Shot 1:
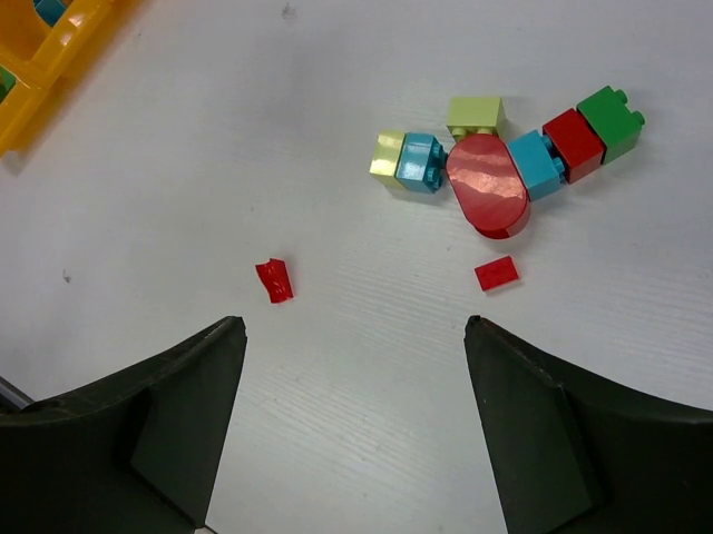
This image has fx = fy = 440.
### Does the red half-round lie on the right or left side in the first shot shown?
right

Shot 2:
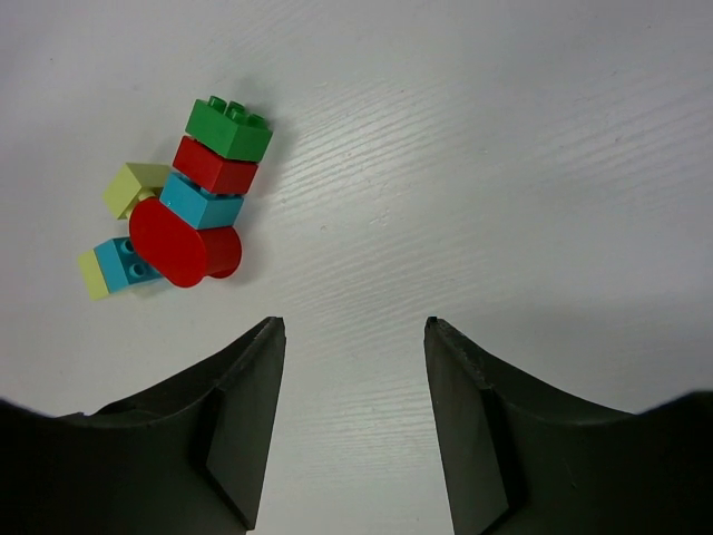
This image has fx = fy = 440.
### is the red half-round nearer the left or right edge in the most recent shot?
left

